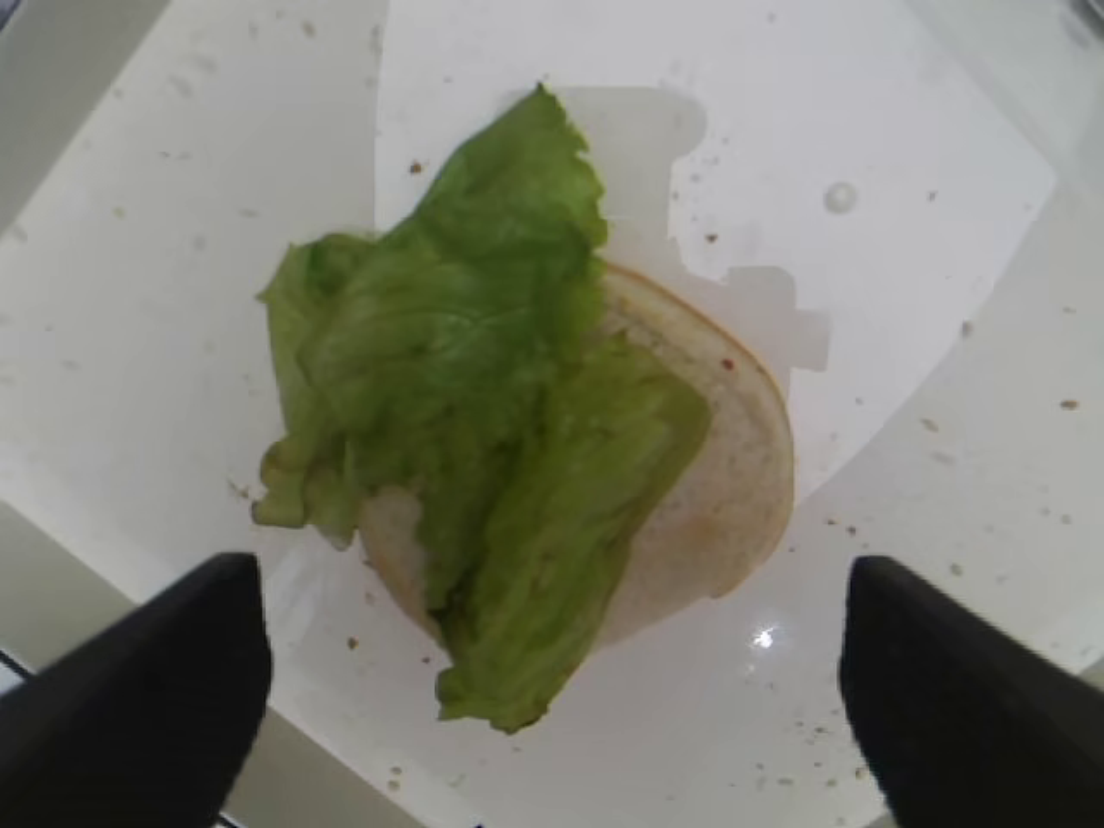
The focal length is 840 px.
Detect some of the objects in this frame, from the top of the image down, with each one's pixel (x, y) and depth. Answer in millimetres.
white plastic tray: [840, 192], 162 mm
green lettuce leaf: [609, 440], 148 mm
round bread slice: [730, 508], 168 mm

